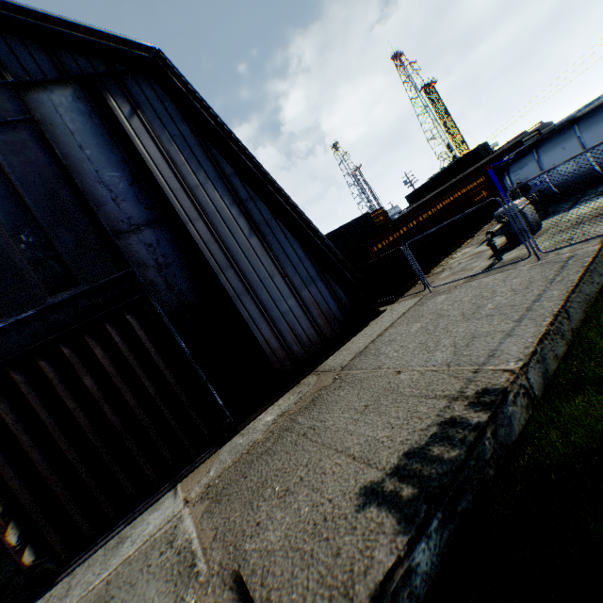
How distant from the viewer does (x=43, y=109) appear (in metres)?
7.84

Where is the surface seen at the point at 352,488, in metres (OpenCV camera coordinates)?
(0.63, 2.30, 3.71)

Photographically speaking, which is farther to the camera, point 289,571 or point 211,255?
point 211,255

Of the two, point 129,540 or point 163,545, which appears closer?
point 163,545

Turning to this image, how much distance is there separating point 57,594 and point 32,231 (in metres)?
7.45

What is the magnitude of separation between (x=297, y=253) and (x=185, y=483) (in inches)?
282

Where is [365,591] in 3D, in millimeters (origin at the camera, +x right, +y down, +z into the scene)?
(534, 2434, 2533)

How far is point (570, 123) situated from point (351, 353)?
13.8m

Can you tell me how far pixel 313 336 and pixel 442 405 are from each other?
591 cm

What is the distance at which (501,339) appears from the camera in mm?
4883

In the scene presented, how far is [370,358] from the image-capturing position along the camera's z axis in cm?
744

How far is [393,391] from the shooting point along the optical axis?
533 centimetres

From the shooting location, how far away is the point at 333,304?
34.4ft

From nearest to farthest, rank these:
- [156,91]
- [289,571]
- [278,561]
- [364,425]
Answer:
[289,571]
[278,561]
[364,425]
[156,91]

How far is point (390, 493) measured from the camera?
131 inches

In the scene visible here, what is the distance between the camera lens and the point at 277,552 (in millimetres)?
3455

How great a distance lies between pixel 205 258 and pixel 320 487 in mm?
6676

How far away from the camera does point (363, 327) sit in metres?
10.5

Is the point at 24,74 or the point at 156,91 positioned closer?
the point at 24,74

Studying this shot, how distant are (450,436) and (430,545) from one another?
1163 mm

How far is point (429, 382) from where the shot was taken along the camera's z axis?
495 cm

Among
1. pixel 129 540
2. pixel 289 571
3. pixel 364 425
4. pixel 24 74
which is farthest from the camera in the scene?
pixel 24 74

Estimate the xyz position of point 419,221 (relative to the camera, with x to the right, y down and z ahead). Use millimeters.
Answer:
(6162, -4149, 15711)
